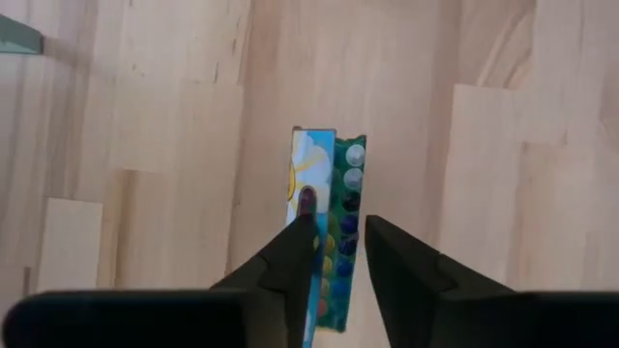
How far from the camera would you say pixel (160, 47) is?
about 21.6 cm
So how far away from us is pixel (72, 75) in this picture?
about 22.0 cm
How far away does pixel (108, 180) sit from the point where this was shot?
about 21.9 cm
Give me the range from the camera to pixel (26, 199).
about 22.3 cm
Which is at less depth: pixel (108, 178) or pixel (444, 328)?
pixel (444, 328)
